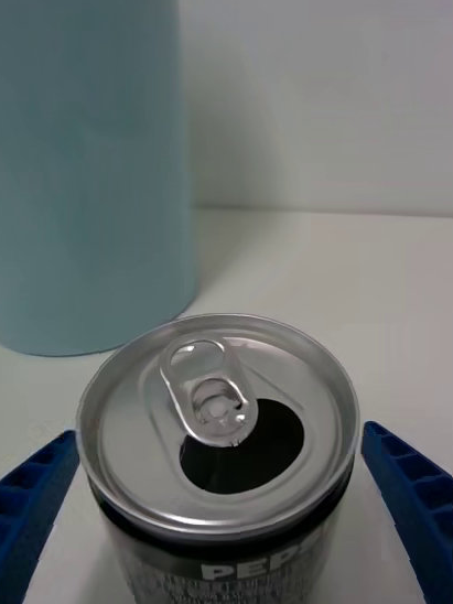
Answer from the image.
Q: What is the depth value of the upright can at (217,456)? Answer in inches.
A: approx. 3.0 inches
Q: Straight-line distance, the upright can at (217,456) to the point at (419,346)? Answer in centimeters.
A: approx. 19.9 centimeters
